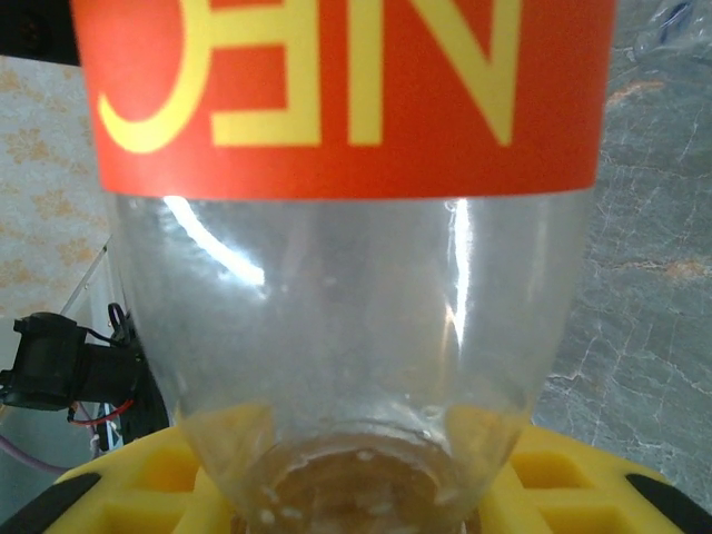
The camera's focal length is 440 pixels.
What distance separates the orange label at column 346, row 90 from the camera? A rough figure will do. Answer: 4 cm from the camera.
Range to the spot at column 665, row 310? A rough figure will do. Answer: 21 cm, roughly.
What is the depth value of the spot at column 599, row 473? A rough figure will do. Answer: About 6 cm.
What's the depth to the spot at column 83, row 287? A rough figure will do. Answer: Approximately 71 cm.
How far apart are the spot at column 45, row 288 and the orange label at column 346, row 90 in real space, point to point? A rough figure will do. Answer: Around 85 cm.
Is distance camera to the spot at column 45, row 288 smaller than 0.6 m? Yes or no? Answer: No
